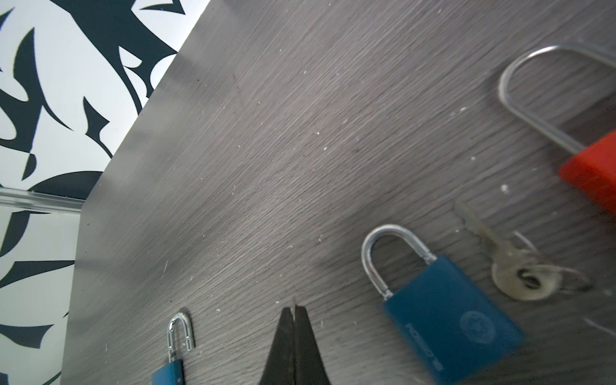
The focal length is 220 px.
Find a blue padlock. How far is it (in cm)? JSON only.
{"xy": [460, 334], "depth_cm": 8.3}
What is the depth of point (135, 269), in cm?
30.9
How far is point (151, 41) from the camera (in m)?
0.394
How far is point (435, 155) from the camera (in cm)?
11.3
